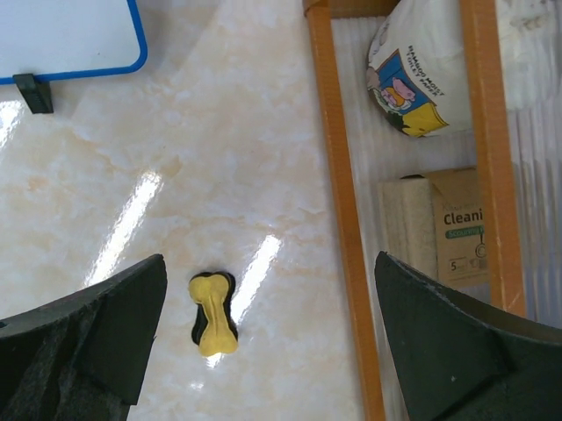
the whiteboard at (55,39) side relative to gripper (left/right) ... left
gripper approach offset of the whiteboard ... 18 cm
